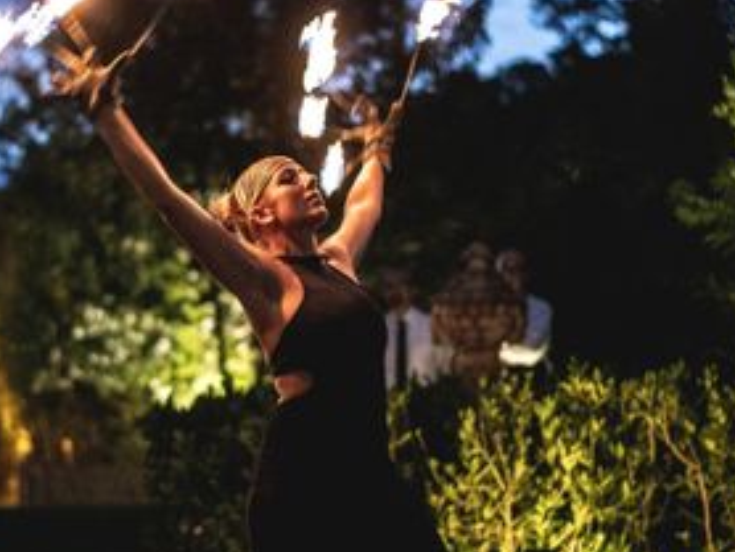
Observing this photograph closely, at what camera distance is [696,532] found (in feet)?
37.6

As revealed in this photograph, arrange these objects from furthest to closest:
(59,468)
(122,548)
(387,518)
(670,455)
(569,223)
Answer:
(59,468) > (569,223) > (122,548) > (670,455) > (387,518)

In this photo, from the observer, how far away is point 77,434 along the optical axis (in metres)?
32.9

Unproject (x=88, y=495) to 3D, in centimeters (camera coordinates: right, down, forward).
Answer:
(-383, 302, 3133)

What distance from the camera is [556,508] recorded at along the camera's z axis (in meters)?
11.3

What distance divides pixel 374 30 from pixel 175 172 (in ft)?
11.0

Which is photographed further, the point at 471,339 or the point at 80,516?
the point at 80,516

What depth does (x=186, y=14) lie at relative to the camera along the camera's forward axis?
30.5 metres

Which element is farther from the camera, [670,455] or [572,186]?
[572,186]

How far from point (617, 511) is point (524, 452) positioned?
1.77 feet

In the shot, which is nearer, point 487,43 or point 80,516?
point 80,516

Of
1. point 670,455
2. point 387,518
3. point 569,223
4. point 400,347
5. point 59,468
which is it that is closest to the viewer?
point 387,518

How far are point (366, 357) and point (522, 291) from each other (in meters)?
7.86

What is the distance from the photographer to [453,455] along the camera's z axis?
38.6ft

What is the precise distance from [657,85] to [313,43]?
27246mm

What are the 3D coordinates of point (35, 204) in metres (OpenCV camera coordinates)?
(-4.82, -1.04, 33.14)

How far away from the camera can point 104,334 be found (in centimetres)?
3204

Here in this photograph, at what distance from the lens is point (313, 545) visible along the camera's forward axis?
6658mm

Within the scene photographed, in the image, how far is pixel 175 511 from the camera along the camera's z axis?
13.2 m

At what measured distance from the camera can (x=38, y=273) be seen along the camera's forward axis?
33024mm

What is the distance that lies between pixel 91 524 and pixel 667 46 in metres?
14.1

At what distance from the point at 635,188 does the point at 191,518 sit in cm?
1993

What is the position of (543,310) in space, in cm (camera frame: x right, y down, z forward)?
(119, 23, 1570)
